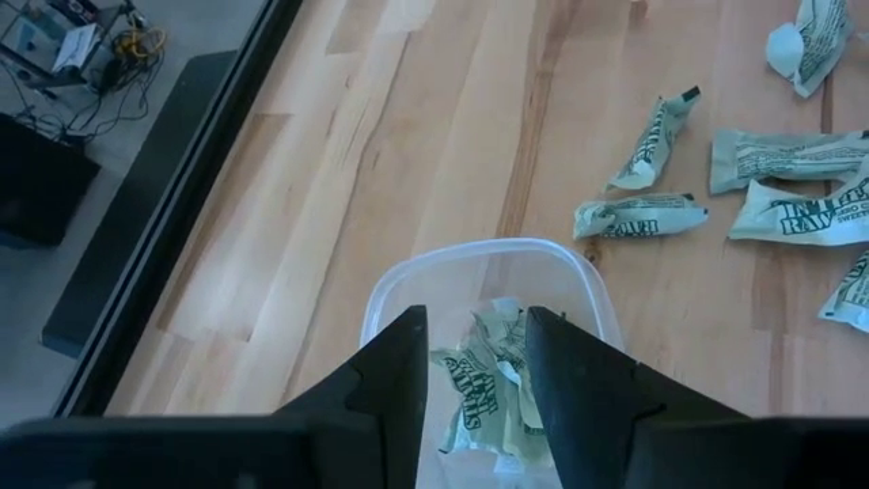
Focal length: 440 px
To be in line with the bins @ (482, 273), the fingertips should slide 0.011 m right.
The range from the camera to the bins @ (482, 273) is 0.216 m.
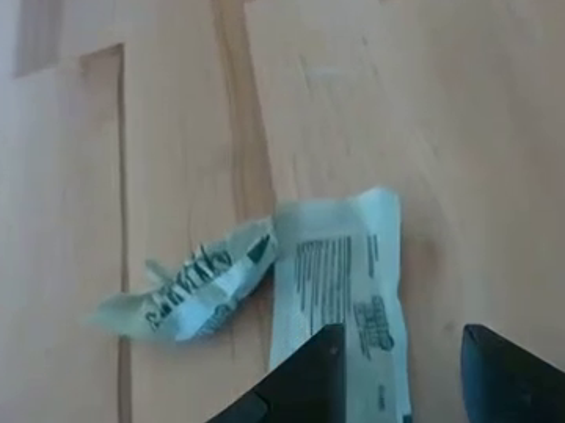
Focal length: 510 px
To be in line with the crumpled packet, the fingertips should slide 0.050 m left.
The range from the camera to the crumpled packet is 0.118 m.
